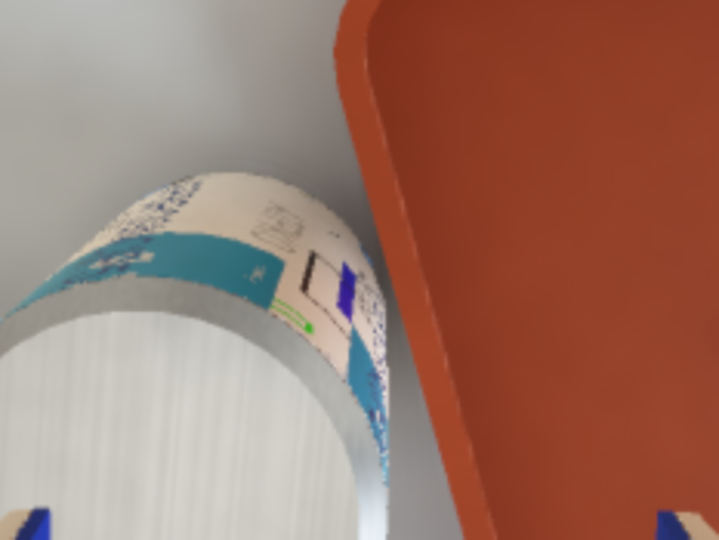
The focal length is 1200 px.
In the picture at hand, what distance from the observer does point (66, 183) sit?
28.6 cm

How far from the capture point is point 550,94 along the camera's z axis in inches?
10.84

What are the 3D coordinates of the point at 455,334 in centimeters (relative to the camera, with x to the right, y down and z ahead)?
(2.3, 1.5, 28.9)

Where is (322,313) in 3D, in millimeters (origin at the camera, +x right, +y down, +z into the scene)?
(-6, 7, 202)

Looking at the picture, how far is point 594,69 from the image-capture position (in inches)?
10.78

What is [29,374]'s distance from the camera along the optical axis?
18.1 centimetres

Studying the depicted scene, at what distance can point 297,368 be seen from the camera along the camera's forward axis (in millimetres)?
181

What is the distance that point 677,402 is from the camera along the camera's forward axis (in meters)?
0.292

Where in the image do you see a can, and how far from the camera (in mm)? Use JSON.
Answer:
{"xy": [174, 458], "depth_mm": 183}

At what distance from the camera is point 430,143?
0.279 meters

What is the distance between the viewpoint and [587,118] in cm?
27.7
